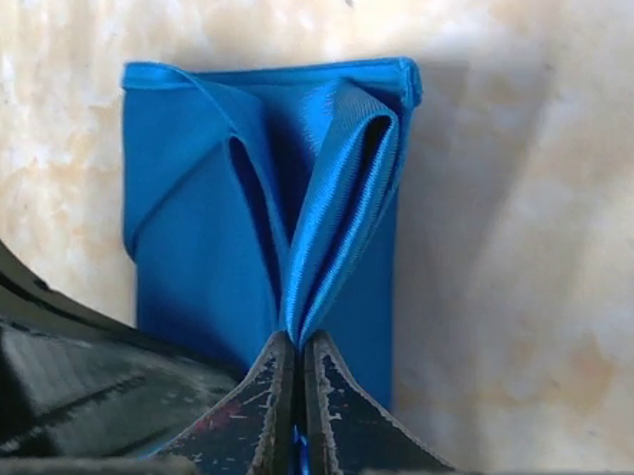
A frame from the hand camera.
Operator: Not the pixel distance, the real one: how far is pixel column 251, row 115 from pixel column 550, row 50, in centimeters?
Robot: 8.8 centimeters
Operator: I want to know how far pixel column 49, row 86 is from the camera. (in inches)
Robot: 11.7 inches
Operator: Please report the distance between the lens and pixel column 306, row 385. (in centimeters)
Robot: 10.7 centimeters
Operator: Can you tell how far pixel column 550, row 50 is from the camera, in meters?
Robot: 0.151 meters
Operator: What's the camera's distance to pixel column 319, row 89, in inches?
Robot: 7.3 inches
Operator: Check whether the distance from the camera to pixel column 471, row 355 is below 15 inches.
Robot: yes
